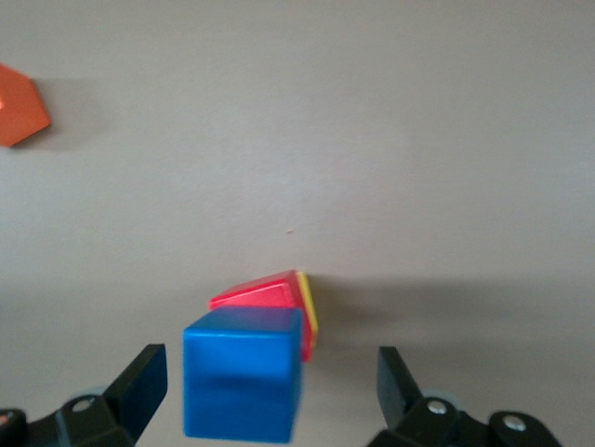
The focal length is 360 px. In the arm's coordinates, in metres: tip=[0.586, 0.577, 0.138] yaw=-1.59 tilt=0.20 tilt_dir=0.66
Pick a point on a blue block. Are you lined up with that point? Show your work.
Blue block: pixel (243, 363)
Going straight down, the gripper lands at: (276, 356)
Gap right in the image ≈ -0.009 m
Gap up in the image ≈ 0.004 m
Image right, in the arm's axes = (cos(yaw), sin(yaw)) = (cos(-1.59), sin(-1.59)) = (-0.019, -1.000)
Image up, in the arm's axes = (-sin(yaw), cos(yaw)) = (1.000, -0.019)
Move = gap right × image right + gap up × image up = -0.009 × (-0.019, -1.000) + 0.004 × (1.000, -0.019) = (0.004, 0.009) m
Target = tip + move = (0.586, 0.577) + (0.004, 0.009) = (0.590, 0.586) m
Length of the move = √(0.004² + 0.009²) = 0.010 m
Lined up (within 0.02 m)? 0.010 < 0.02, so yes
